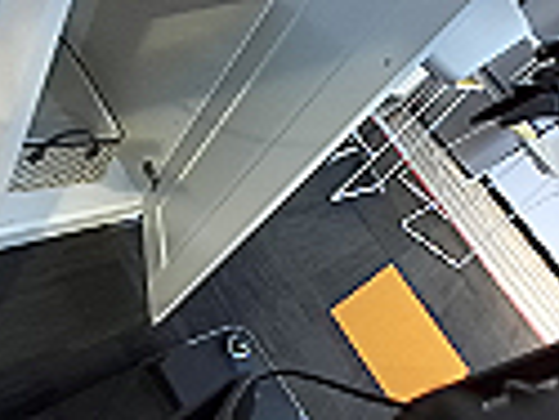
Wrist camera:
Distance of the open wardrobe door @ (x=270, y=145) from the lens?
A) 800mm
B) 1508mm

A) 800mm

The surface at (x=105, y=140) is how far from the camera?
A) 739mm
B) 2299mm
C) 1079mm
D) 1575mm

C) 1079mm

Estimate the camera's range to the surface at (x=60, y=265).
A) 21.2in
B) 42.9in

B) 42.9in

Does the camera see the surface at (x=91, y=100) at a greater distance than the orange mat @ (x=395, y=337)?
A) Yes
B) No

B) No

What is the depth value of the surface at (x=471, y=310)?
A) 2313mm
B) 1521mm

A) 2313mm

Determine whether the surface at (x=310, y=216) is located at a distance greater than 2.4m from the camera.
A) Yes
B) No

B) No

